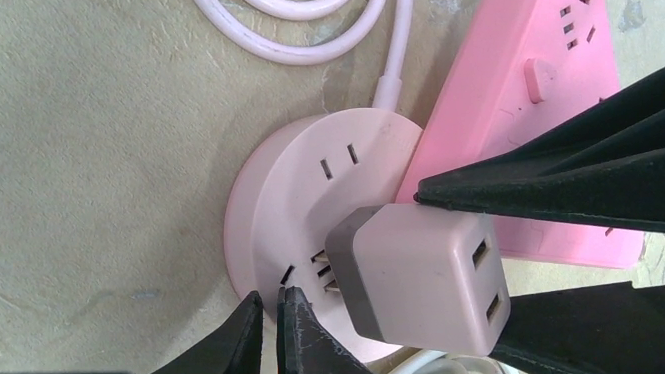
* **width across the plug at column 412, row 253:** 2.0 in
